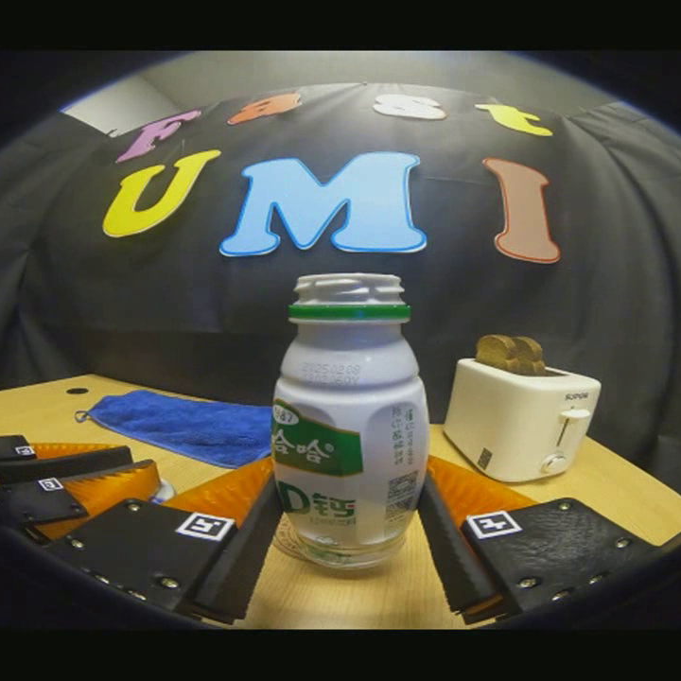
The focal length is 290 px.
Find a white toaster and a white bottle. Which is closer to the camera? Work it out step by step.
White toaster: pixel (515, 424), depth ≈ 25.2 cm
White bottle: pixel (348, 424), depth ≈ 8.7 cm
Comparison: 8.7 < 25.2
Answer: white bottle
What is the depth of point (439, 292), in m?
0.427
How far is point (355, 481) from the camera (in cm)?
9.2
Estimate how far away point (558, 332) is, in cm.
39.8
